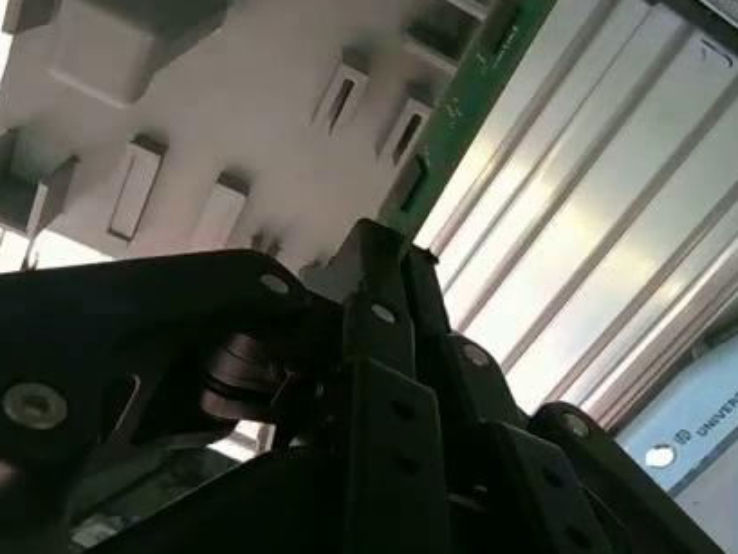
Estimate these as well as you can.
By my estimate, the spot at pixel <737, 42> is 13.7 inches from the camera.
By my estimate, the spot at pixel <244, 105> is 14.2 inches from the camera.
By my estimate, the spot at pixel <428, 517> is 3.1 inches from the camera.
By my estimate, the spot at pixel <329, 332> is 4.7 inches from the camera.
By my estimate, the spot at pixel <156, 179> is 14.9 inches from the camera.
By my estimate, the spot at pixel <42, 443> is 2.7 inches from the camera.
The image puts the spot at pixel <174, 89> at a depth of 14.0 inches.
